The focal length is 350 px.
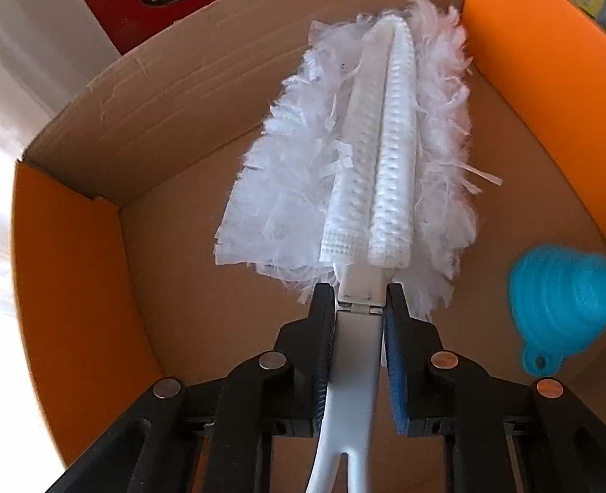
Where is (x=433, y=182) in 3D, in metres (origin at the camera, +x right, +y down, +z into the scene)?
(0.055, -0.027, 0.137)

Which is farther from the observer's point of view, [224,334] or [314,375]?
[224,334]

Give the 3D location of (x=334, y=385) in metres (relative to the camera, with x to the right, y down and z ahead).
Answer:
(0.009, 0.043, 0.102)

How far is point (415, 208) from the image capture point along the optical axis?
0.136 metres

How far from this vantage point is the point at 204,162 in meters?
0.218

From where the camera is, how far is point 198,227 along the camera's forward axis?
0.207m

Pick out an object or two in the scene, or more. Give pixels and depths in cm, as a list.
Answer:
- white duster (360, 149): 13.7 cm
- orange cardboard box (583, 99): 12.5 cm

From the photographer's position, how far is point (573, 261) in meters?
0.122

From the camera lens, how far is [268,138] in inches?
5.97

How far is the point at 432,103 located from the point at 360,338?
0.104m

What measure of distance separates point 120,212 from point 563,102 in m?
0.295

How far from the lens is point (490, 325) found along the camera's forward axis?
15.9 cm

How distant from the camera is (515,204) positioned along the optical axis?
0.171 metres

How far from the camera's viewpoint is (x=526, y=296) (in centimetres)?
14.3

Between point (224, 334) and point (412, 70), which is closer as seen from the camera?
point (412, 70)

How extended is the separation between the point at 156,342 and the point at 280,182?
0.127m

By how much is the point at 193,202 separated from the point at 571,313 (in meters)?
0.218

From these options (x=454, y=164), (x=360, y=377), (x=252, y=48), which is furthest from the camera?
(x=252, y=48)
